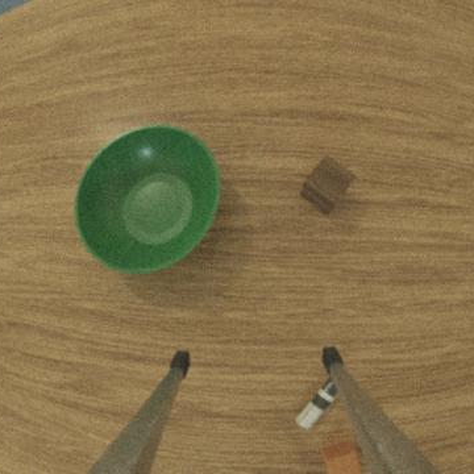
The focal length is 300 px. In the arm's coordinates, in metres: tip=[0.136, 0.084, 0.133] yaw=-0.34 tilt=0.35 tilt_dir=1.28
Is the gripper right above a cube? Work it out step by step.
Cube: pixel (327, 184)
Spot straight below the gripper: (257, 337)
Offset right in the image ≈ 0.059 m
Offset up in the image ≈ 0.119 m
Image right, in the arm's axes = (cos(yaw), sin(yaw)) = (cos(-0.34), sin(-0.34)) = (0.943, -0.333)
Image up, in the arm's axes = (-sin(yaw), cos(yaw)) = (0.333, 0.943)
Move = offset right * image right + offset up * image up = 0.059 * (0.943, -0.333) + 0.119 * (0.333, 0.943) = (0.095, 0.093) m
Target = tip + move = (0.136, 0.084) + (0.095, 0.093) = (0.231, 0.177) m
Distance to move = sqrt(0.095^2 + 0.093^2) = 0.133 m
Lined up (within 0.02 m)? 0.133 >= 0.02, so no
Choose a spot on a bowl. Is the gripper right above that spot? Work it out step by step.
Bowl: pixel (148, 199)
Spot straight below the gripper: (257, 337)
Offset right in the image ≈ -0.098 m
Offset up in the image ≈ 0.122 m
Image right, in the arm's axes = (cos(yaw), sin(yaw)) = (cos(-0.34), sin(-0.34)) = (0.943, -0.333)
Image up, in the arm's axes = (-sin(yaw), cos(yaw)) = (0.333, 0.943)
Move = offset right * image right + offset up * image up = -0.098 * (0.943, -0.333) + 0.122 * (0.333, 0.943) = (-0.052, 0.148) m
Target = tip + move = (0.136, 0.084) + (-0.052, 0.148) = (0.084, 0.232) m
Distance to move = sqrt((-0.052)^2 + 0.148^2) = 0.157 m
Lined up (within 0.02 m)? 0.157 >= 0.02, so no
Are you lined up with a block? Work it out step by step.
Block: pixel (341, 458)
Spot straight below the gripper: (257, 337)
Offset right in the image ≈ 0.065 m
Offset up in the image ≈ -0.105 m
Image right, in the arm's axes = (cos(yaw), sin(yaw)) = (cos(-0.34), sin(-0.34)) = (0.943, -0.333)
Image up, in the arm's axes = (-sin(yaw), cos(yaw)) = (0.333, 0.943)
Move = offset right * image right + offset up * image up = 0.065 * (0.943, -0.333) + (-0.105) * (0.333, 0.943) = (0.026, -0.121) m
Target = tip + move = (0.136, 0.084) + (0.026, -0.121) = (0.162, -0.037) m
Distance to move = sqrt(0.026^2 + (-0.121)^2) = 0.124 m
Lined up (within 0.02 m)? 0.124 >= 0.02, so no
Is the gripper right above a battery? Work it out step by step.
Battery: pixel (317, 404)
Spot straight below the gripper: (257, 337)
Offset right in the image ≈ 0.047 m
Offset up in the image ≈ -0.058 m
Image right, in the arm's axes = (cos(yaw), sin(yaw)) = (cos(-0.34), sin(-0.34)) = (0.943, -0.333)
Image up, in the arm's axes = (-sin(yaw), cos(yaw)) = (0.333, 0.943)
Move = offset right * image right + offset up * image up = 0.047 * (0.943, -0.333) + (-0.058) * (0.333, 0.943) = (0.025, -0.070) m
Target = tip + move = (0.136, 0.084) + (0.025, -0.070) = (0.161, 0.014) m
Distance to move = sqrt(0.025^2 + (-0.070)^2) = 0.074 m
Lined up (within 0.02 m)? 0.074 >= 0.02, so no
